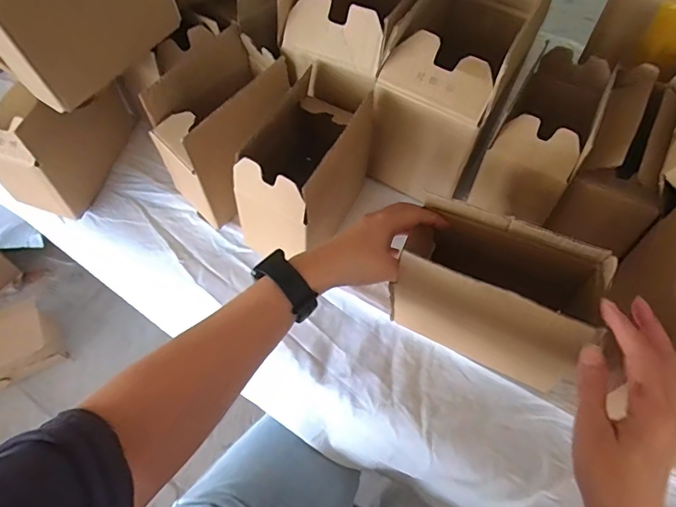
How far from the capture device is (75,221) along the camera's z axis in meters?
0.63

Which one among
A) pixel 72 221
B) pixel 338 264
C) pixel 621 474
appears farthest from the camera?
pixel 72 221

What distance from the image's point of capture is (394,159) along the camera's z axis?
601 millimetres

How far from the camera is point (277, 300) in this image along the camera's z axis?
1.167 feet

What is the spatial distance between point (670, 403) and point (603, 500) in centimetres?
7.7

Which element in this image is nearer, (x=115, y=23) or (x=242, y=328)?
(x=242, y=328)

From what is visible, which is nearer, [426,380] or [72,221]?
[426,380]

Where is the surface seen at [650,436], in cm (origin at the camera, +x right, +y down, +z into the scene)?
(20.1, 11.8, 29.0)

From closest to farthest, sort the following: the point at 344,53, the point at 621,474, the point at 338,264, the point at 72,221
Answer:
the point at 621,474, the point at 338,264, the point at 344,53, the point at 72,221

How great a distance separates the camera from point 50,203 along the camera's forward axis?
23.32 inches

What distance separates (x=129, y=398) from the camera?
30.0 cm

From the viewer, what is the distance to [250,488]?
1.710 ft

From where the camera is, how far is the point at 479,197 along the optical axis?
1.866 feet

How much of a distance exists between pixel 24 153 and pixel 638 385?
2.060 ft

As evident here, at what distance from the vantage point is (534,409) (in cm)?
47.7

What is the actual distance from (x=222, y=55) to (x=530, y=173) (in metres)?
0.41

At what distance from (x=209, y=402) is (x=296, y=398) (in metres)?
0.22

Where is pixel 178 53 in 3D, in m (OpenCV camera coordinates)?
(-0.200, -0.251, 0.566)

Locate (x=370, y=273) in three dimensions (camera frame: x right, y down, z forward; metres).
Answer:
(0.030, 0.018, 0.409)

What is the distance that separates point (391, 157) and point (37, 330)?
1.08 metres

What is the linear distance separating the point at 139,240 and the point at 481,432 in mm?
477

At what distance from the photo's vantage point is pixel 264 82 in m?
0.54
